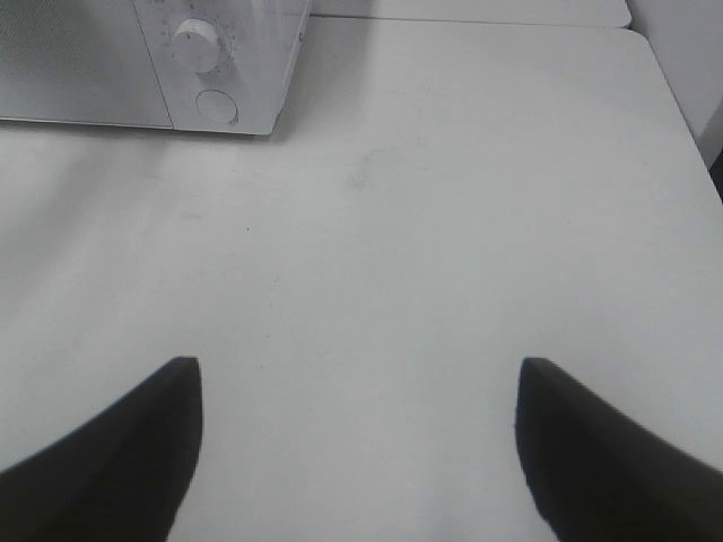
Of the spot at pixel (719, 116) and the spot at pixel (479, 386), the more distant from the viewpoint is the spot at pixel (719, 116).
Of the spot at pixel (564, 515) and the spot at pixel (284, 149), the more distant from the viewpoint is the spot at pixel (284, 149).
Of the spot at pixel (168, 186) and the spot at pixel (268, 309), the more distant from the viewpoint is the spot at pixel (168, 186).
The image puts the spot at pixel (576, 269) at a depth of 44.2 centimetres.
Measured point to point, the spot at pixel (576, 269) and the spot at pixel (719, 116) are 23.3 centimetres apart.
As the crow flies, the spot at pixel (479, 386) to the spot at pixel (268, 309) is 16.0 centimetres.
The distance of the spot at pixel (564, 515) from the spot at pixel (168, 186) is about 46.3 centimetres.
